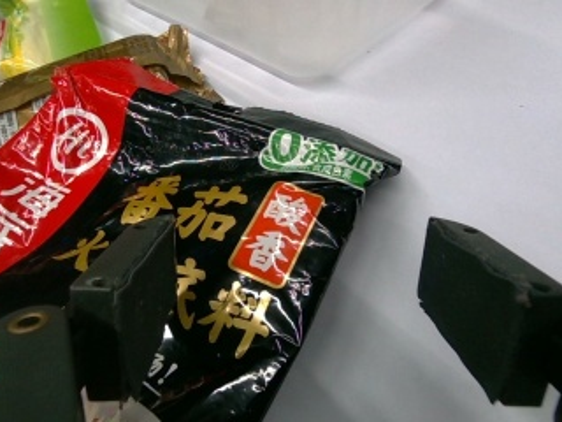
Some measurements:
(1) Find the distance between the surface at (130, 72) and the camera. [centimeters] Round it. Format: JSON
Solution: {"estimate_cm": 16}
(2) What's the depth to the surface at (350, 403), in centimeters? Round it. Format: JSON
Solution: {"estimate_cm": 11}
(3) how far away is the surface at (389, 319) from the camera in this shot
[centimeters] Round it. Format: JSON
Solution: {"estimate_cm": 13}
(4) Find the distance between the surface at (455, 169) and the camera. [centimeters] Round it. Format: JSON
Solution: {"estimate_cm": 16}
